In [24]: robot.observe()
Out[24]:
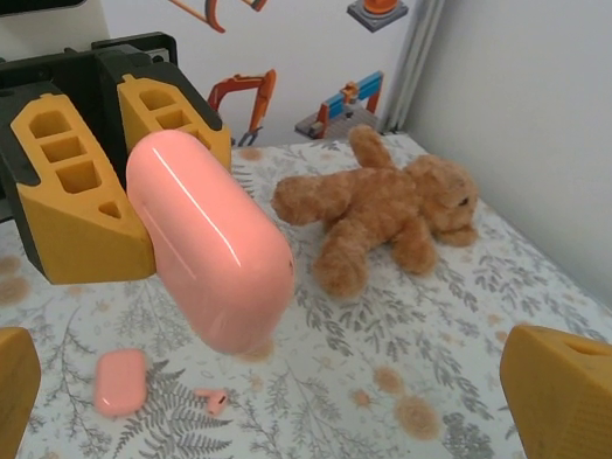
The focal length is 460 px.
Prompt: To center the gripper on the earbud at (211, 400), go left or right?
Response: Should be left.

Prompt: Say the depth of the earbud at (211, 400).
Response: Somewhere near 41.4 cm.

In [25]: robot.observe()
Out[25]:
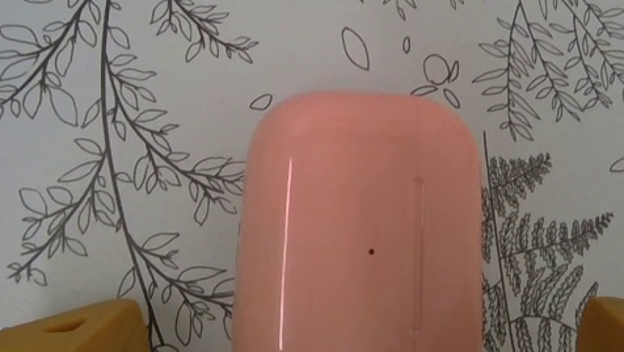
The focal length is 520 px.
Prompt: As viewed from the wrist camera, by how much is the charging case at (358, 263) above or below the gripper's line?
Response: 1.4 cm up in the wrist view.

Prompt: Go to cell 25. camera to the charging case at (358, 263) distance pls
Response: 8.7 cm, roughly.

